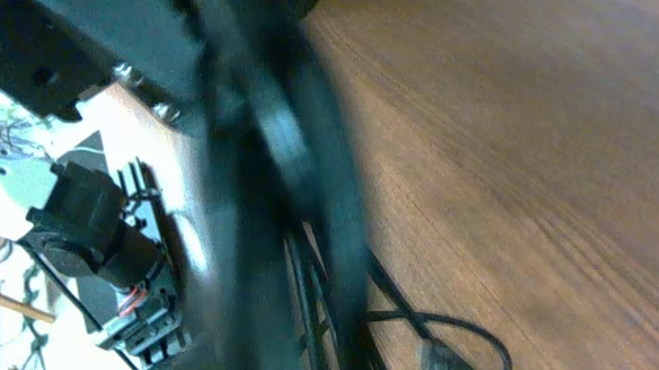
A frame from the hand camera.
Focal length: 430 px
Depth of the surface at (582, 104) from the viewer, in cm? Approximately 43.8 cm.
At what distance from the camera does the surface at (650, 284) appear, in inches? 12.8 in or so.
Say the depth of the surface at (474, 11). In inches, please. The depth is 22.6 in.
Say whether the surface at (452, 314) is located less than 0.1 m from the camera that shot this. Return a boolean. False
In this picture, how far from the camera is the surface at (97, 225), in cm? Looks like 38.2 cm.
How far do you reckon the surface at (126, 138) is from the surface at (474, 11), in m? Looks like 0.554 m.
